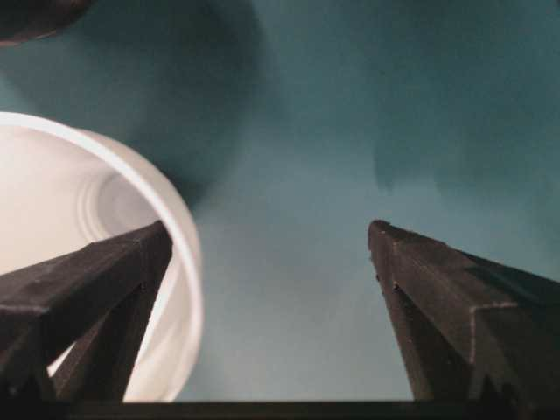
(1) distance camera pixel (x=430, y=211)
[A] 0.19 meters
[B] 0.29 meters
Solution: [A]
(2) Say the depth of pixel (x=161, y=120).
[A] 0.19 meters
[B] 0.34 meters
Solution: [A]
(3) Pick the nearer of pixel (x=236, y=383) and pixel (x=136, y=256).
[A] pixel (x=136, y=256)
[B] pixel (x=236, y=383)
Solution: [A]
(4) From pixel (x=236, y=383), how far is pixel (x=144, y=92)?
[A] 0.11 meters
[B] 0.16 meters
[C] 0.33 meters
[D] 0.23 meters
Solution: [A]
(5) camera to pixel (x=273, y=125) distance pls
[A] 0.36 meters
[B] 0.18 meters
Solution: [B]
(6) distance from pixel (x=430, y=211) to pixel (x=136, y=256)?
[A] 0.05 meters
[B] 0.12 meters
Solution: [B]
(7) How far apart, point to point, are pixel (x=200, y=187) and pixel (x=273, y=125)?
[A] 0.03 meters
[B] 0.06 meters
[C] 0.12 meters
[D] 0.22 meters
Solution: [A]
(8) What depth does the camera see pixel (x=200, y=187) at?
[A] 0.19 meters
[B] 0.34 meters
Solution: [A]
